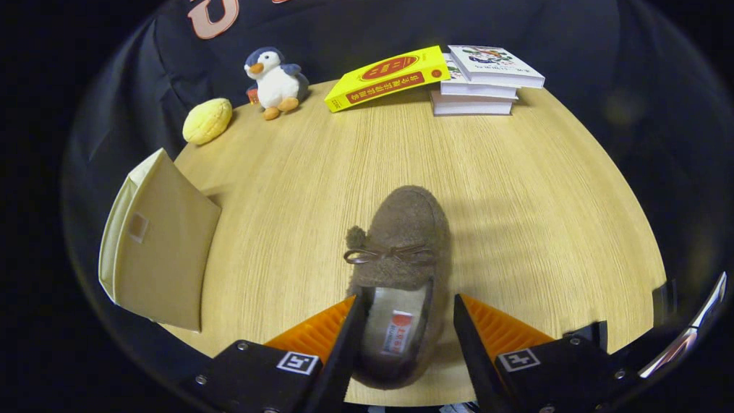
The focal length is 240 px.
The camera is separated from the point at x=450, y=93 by 0.354 meters.
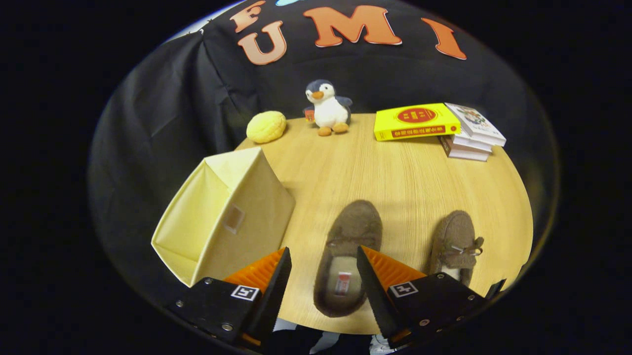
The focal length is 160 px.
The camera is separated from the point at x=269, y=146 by 0.587 meters.
